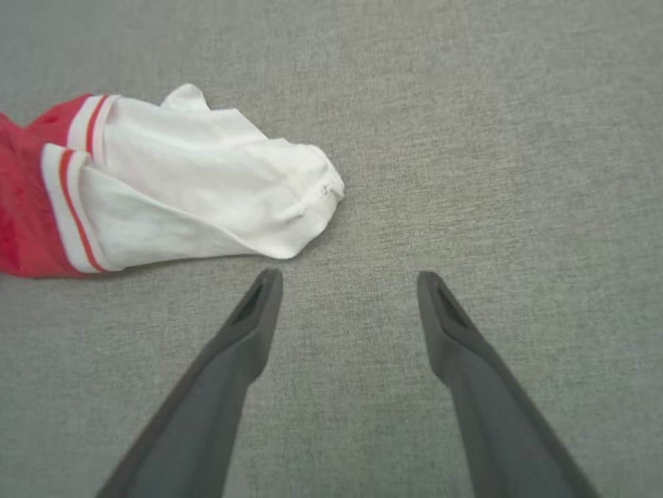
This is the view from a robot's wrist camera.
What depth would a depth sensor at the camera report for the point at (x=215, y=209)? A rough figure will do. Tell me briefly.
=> Roughly 6 inches.
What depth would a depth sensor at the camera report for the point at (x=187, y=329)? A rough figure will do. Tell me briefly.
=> Depth: 6 inches.
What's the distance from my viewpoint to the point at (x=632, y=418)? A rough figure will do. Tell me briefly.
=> Around 5 inches.
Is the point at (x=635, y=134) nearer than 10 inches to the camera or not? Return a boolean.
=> true
